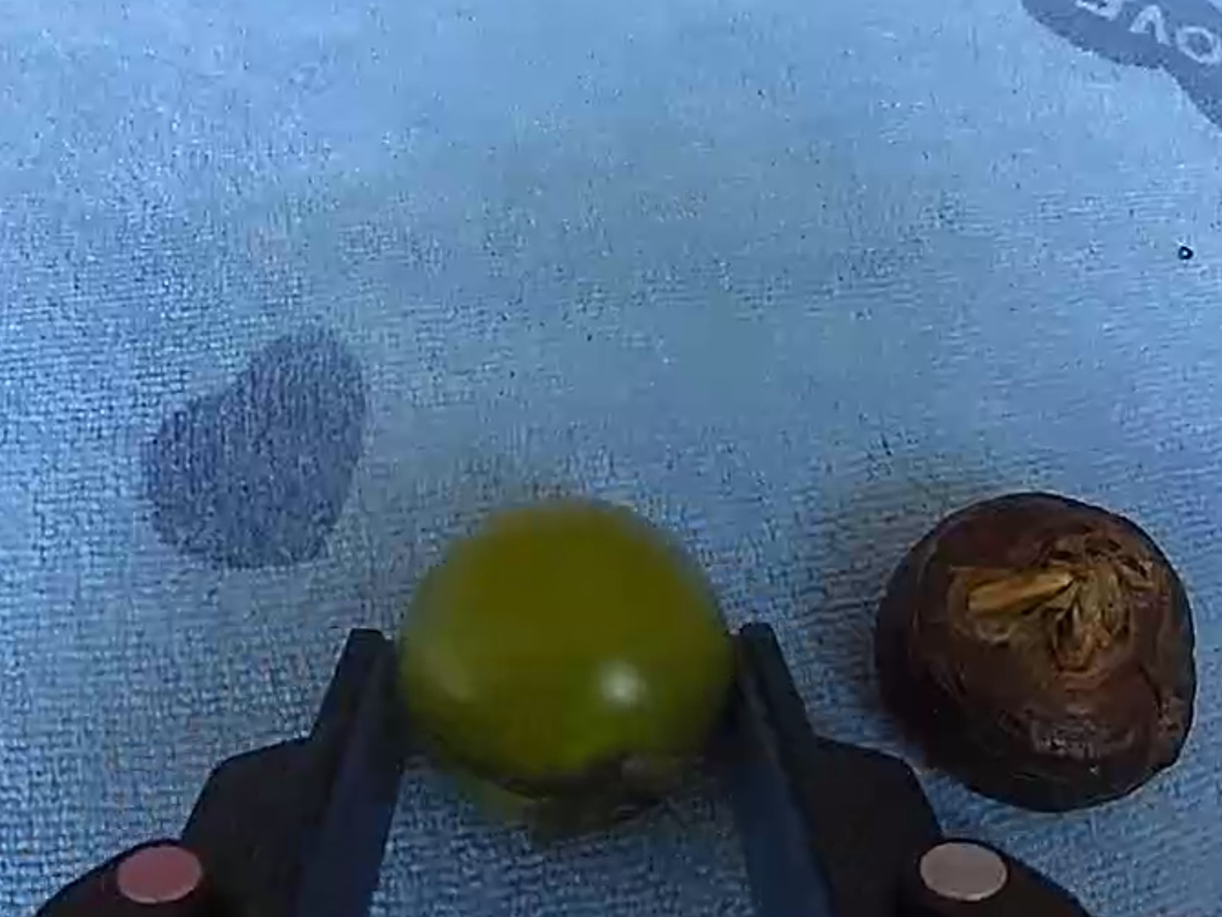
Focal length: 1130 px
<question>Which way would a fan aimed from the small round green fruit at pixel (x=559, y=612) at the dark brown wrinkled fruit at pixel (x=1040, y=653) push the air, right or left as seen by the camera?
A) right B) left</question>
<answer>A</answer>
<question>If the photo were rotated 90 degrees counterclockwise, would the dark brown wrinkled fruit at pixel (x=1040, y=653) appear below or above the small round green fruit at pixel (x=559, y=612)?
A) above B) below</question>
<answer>A</answer>
